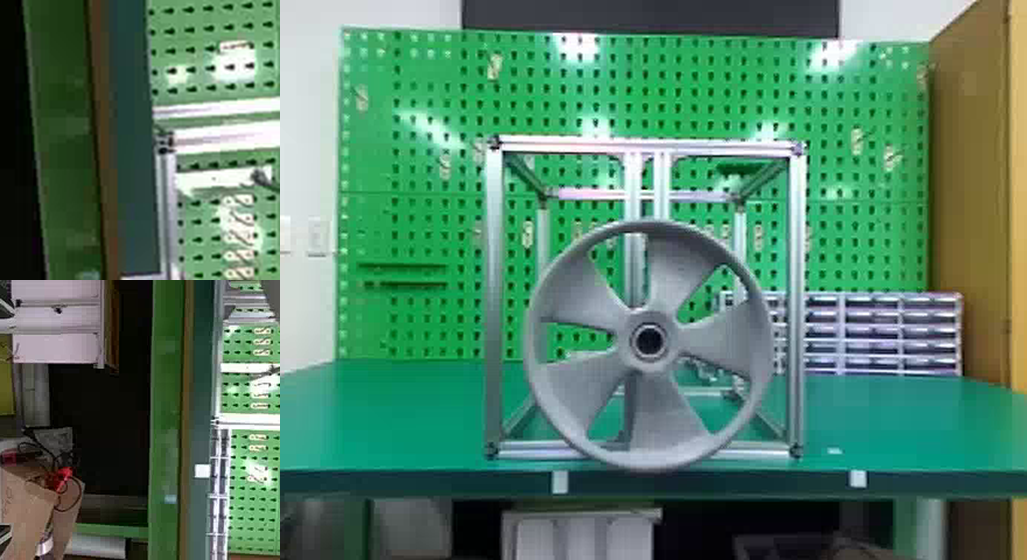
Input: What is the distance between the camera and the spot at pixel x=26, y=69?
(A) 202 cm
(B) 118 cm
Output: (B) 118 cm
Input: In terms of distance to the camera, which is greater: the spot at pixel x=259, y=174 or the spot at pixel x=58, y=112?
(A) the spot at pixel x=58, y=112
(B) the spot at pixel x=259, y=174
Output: (B) the spot at pixel x=259, y=174
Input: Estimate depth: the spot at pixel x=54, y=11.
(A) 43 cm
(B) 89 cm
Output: (A) 43 cm
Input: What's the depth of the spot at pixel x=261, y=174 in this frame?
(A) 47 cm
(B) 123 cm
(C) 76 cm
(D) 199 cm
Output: (B) 123 cm
